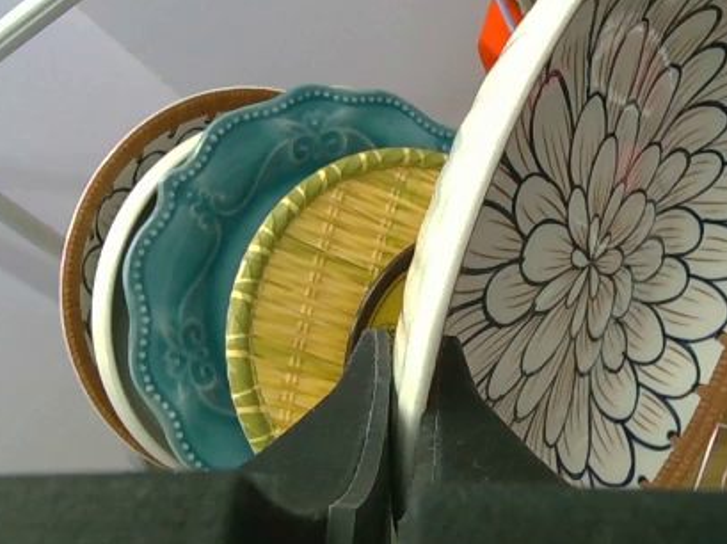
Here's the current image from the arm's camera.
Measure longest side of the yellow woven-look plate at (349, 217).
13.0 cm
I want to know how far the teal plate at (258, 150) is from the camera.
31.1 cm
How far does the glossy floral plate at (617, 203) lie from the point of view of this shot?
20.4 cm
